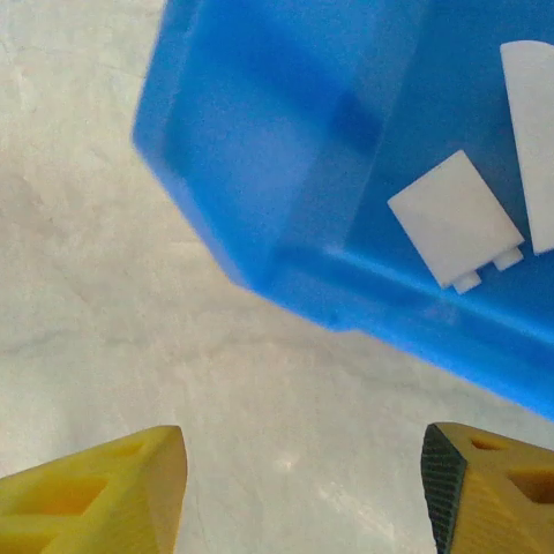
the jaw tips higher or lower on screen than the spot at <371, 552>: higher
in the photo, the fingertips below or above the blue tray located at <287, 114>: below
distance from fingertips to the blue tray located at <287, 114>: 9.0 cm
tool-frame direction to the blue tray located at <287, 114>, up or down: up
